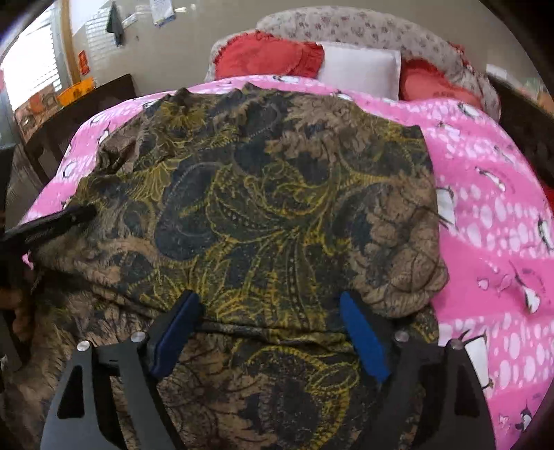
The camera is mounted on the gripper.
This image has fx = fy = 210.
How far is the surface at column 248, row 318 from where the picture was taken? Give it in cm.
About 10.0 centimetres
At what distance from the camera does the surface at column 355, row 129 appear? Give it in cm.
About 15.4 centimetres
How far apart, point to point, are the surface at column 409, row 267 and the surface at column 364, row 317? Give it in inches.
About 1.6 inches
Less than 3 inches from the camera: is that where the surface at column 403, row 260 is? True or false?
False
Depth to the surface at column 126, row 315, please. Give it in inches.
About 4.2 inches
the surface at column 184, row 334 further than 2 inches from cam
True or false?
True
